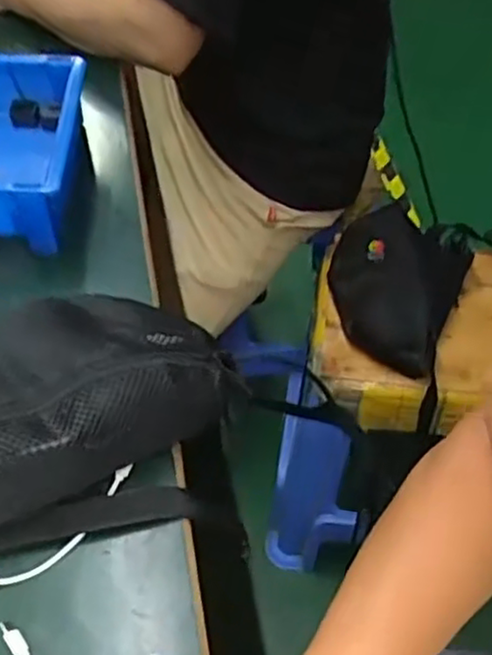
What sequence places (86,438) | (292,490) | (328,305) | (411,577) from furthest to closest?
(292,490) > (328,305) > (86,438) > (411,577)

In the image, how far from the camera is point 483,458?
1.357 ft

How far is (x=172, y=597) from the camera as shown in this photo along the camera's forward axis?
0.44 meters

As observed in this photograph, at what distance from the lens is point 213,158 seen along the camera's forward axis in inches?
39.78

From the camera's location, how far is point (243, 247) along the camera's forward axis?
1028mm

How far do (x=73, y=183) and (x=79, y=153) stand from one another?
44 millimetres

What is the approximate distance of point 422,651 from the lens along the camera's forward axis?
1.272ft

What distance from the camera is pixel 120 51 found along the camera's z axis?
0.85 m

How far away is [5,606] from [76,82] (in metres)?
0.48

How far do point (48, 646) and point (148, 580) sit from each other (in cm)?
7.2

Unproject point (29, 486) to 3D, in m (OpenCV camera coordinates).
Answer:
(-0.140, 0.104, 0.456)

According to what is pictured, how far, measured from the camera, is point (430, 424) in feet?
3.03

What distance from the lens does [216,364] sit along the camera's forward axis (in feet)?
1.69

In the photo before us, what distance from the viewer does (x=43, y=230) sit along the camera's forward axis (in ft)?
2.11

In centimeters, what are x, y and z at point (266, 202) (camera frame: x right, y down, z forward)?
(3.2, -16.8, 101.1)

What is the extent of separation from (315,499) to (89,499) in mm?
750

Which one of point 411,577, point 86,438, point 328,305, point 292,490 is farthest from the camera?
point 292,490

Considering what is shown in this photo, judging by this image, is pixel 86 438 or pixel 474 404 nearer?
pixel 86 438

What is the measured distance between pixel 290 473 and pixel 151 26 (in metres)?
0.69

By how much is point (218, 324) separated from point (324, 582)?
47.1 centimetres

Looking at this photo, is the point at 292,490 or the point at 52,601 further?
the point at 292,490

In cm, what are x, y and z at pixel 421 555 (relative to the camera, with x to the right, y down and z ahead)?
(10.9, 14.1, 41.2)
